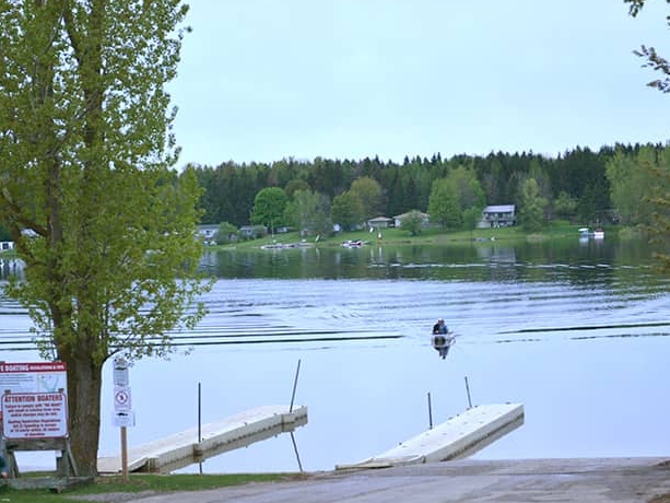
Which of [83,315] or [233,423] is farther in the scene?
[233,423]

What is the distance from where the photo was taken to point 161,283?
2603cm

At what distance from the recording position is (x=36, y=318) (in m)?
26.4

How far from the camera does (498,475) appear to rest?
25.8 m

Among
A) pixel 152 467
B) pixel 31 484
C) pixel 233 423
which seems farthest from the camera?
pixel 233 423

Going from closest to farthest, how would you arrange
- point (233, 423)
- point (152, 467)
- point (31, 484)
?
point (31, 484)
point (152, 467)
point (233, 423)

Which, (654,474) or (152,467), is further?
(152,467)

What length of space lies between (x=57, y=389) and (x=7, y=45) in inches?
265

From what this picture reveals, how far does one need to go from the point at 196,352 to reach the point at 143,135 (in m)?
41.6

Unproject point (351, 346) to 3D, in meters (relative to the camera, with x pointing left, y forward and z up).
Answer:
(-0.87, 66.96, -5.02)

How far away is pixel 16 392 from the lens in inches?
961

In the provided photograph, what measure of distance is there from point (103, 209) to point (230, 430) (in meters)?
15.9

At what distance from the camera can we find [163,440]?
38.6 m

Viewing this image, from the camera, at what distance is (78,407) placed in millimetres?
26726

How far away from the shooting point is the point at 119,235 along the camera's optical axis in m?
25.6

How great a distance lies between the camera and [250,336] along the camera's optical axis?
73.1 meters

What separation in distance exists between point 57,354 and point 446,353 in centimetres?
3817

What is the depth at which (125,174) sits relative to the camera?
2576 cm

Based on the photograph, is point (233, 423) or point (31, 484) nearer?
point (31, 484)

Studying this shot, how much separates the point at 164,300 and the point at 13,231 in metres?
3.34

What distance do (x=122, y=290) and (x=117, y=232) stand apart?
120 cm

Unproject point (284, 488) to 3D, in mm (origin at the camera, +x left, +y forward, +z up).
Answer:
(994, 24892, -4675)

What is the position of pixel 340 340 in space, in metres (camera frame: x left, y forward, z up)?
(-0.30, 69.66, -4.92)
